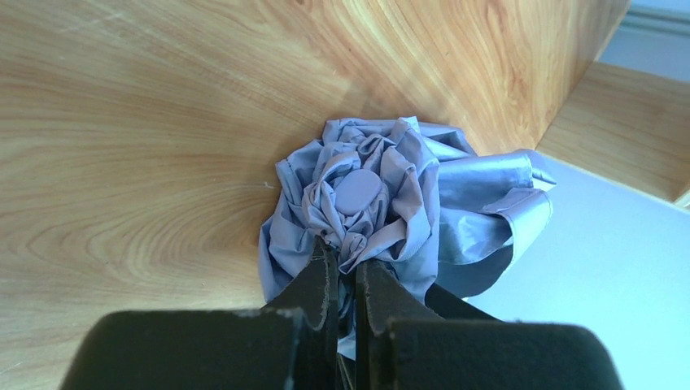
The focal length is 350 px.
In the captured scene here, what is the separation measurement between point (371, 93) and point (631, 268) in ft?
2.329

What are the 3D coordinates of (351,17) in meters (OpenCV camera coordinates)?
(0.000, -0.075, 0.145)

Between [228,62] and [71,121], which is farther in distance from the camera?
[228,62]

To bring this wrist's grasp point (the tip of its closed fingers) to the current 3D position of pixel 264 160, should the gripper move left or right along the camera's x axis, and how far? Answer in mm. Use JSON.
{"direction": "left", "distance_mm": 35}

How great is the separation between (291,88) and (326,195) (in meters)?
0.046

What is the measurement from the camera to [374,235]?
0.411ft

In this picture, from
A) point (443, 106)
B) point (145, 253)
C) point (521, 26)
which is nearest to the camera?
point (145, 253)

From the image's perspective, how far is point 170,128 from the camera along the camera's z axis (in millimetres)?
110

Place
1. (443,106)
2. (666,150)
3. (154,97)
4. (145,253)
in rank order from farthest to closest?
1. (666,150)
2. (443,106)
3. (145,253)
4. (154,97)

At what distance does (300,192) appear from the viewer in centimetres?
15.3

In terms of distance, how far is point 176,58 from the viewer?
0.102 metres

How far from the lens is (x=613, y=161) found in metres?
0.552

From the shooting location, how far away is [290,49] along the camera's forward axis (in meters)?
0.130

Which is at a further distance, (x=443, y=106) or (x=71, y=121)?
(x=443, y=106)

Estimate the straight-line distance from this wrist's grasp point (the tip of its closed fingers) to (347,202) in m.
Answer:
0.024

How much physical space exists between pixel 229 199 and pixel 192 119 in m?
0.038

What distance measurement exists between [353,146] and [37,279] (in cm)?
11.5

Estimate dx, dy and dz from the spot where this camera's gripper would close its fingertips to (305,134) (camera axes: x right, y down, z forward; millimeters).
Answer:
(-19, -46, 8)

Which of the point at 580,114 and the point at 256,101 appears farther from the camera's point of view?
the point at 580,114

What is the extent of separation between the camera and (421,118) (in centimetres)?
23.3

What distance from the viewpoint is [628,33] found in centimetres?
70.5

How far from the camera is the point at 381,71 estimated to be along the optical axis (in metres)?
0.178

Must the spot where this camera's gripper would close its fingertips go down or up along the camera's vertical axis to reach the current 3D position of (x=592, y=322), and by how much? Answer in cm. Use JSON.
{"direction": "down", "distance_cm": 21.8}

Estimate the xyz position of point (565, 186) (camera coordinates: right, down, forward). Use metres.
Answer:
(0.443, -0.025, 0.724)

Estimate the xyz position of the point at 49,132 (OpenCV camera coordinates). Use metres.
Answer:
(-0.076, -0.017, 0.087)

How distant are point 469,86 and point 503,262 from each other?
14.6 centimetres
